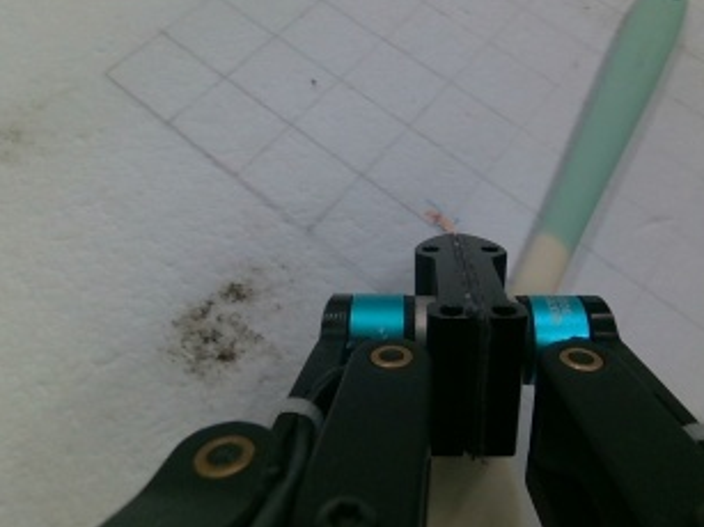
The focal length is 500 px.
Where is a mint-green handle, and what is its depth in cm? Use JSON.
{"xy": [638, 53], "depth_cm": 14.8}
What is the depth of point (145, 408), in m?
0.099
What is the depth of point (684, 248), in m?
0.124
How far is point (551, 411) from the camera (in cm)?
6.5
